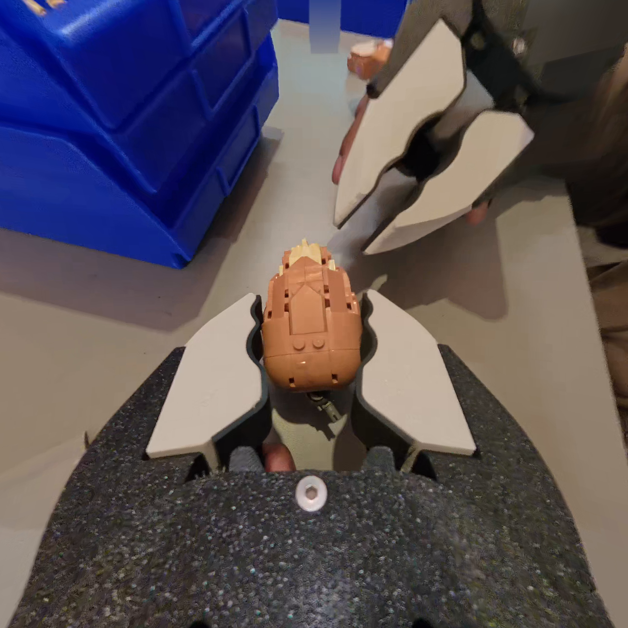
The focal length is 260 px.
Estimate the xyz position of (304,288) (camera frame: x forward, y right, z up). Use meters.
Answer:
(0.117, -0.004, 0.011)

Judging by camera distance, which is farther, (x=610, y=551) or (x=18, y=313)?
(x=18, y=313)

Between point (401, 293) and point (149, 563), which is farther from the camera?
point (401, 293)

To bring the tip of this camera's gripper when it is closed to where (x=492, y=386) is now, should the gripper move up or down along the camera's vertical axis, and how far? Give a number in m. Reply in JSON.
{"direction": "down", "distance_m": 0.056}

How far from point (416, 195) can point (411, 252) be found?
0.09 meters

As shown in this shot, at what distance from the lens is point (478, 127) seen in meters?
0.12

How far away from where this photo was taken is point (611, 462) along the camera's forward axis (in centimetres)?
15.5

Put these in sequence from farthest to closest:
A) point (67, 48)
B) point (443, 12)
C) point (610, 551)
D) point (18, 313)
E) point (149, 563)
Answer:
point (18, 313), point (610, 551), point (443, 12), point (67, 48), point (149, 563)

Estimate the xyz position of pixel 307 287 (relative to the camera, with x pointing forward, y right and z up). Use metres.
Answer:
(0.117, -0.003, 0.012)

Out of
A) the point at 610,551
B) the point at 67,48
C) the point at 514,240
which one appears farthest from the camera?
the point at 514,240

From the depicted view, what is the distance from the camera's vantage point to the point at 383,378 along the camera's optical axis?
0.08 meters

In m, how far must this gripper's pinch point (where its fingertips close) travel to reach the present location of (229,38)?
0.16

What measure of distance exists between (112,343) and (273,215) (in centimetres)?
15.0

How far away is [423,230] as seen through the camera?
0.442ft

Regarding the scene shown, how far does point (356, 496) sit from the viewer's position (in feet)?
0.16

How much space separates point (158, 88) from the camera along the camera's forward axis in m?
0.11

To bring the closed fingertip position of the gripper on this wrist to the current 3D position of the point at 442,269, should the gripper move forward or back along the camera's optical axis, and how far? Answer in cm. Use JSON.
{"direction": "forward", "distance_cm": 6.5}

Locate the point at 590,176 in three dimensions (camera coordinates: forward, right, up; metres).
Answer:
(0.246, 0.258, 0.128)

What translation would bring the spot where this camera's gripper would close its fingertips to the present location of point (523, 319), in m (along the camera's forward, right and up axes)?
(0.050, 0.155, -0.013)

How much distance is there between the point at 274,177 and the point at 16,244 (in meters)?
0.20

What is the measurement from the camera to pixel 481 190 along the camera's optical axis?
128 mm

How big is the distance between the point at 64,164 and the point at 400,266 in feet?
0.66

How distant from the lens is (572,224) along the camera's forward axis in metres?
0.24

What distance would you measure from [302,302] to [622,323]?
255 mm

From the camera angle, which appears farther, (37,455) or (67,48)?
(37,455)

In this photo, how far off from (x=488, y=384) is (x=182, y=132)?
0.748ft

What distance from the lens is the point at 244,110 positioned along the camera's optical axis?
0.644ft
